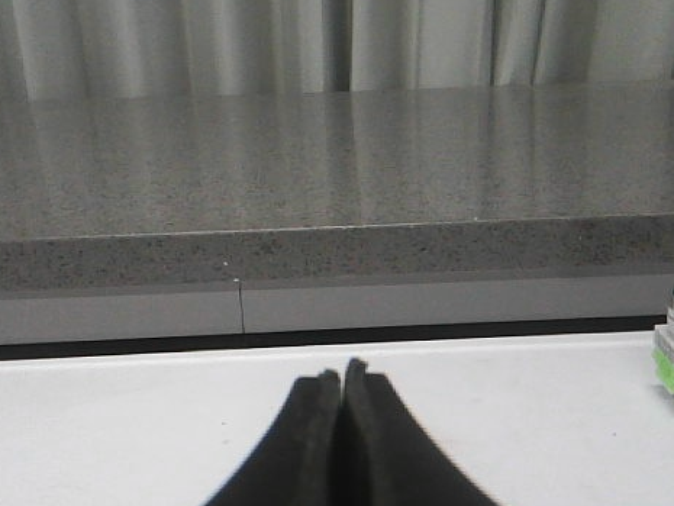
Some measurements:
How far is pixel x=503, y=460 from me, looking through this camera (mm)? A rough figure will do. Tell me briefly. I'd estimate 409 millimetres.
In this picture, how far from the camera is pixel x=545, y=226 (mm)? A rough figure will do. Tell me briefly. Maybe 508 millimetres.
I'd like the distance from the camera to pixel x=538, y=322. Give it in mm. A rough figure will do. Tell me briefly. About 553 millimetres.
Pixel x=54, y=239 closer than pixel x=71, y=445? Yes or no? No
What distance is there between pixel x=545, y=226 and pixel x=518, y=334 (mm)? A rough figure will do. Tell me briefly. Just about 95 millimetres.
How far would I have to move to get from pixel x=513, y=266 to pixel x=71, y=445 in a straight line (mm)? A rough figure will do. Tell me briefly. roughly 321 millimetres
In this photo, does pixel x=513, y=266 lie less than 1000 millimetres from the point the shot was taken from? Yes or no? Yes
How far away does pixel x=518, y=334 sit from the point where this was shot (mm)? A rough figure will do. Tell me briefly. 556 millimetres from the camera.
